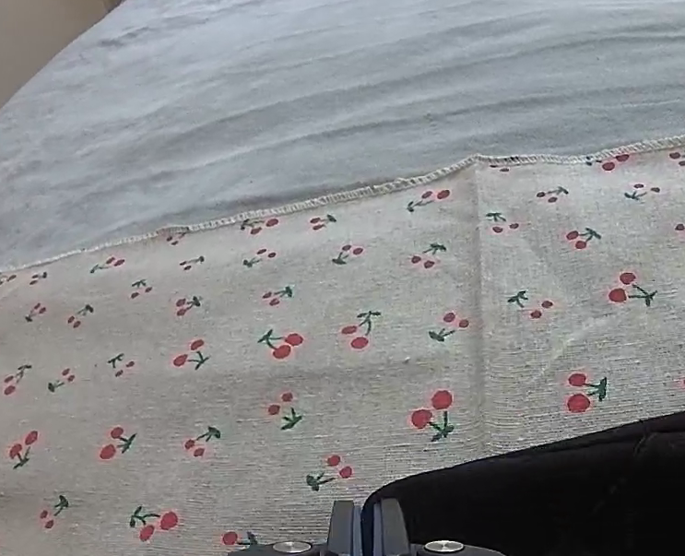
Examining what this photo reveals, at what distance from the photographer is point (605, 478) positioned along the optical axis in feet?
0.457

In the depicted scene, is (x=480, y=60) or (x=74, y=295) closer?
(x=74, y=295)

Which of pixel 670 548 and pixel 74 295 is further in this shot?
pixel 74 295

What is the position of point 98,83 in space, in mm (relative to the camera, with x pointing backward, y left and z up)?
(-589, 224, 182)

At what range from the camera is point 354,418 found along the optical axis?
0.202 meters

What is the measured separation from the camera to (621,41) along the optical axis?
345mm

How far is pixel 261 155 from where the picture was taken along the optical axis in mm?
364

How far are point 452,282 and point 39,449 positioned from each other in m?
0.163

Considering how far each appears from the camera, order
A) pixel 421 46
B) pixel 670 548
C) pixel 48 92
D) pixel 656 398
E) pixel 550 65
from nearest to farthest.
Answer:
pixel 670 548, pixel 656 398, pixel 550 65, pixel 421 46, pixel 48 92

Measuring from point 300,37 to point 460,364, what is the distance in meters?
0.369

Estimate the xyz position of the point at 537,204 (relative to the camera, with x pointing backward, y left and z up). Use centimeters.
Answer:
(-25.1, -7.3, 2.9)

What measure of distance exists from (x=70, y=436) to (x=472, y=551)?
0.182 meters

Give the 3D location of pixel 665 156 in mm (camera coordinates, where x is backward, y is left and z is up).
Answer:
(-254, -129, 52)

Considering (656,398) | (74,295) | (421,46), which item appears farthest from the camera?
(421,46)

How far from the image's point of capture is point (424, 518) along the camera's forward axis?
143 mm

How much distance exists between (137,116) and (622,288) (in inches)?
15.10

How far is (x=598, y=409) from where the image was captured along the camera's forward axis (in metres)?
0.176

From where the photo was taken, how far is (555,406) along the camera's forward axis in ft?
0.595

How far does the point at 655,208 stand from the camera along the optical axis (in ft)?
0.758

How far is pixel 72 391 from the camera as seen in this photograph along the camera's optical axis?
25.4 centimetres

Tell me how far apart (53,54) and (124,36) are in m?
0.992

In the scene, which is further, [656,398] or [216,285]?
[216,285]

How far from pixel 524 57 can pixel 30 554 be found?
336mm
